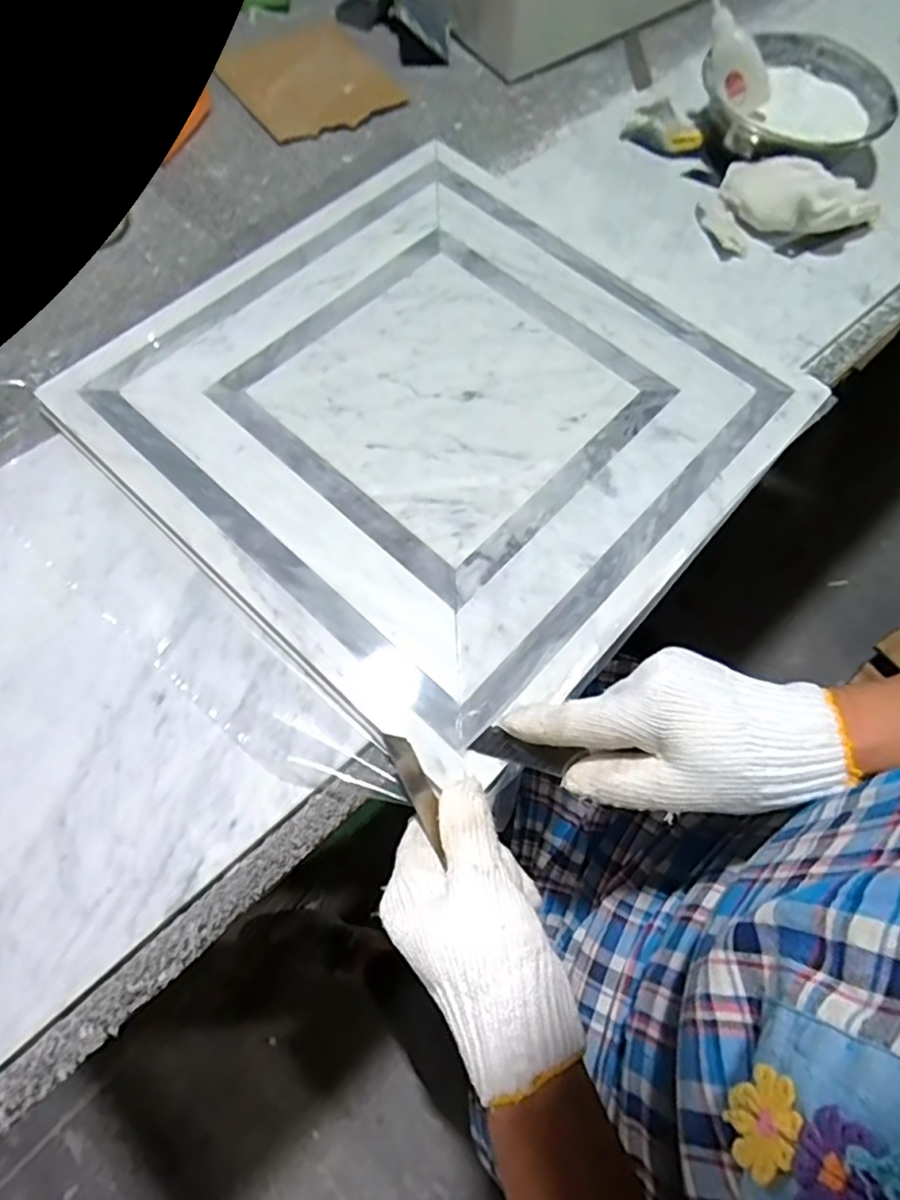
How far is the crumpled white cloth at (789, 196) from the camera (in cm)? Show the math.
Edge pixels: (719, 195), (872, 196)
Physical size: about 12.8 cm
Size in pixels = sqrt((872 - 719)^2 + (196 - 195)^2) = 153 px
Focal length: about 630 px
Depth = focal length * physical size / size in pixels = 630 * 12.8 / 153 = 52.7 cm
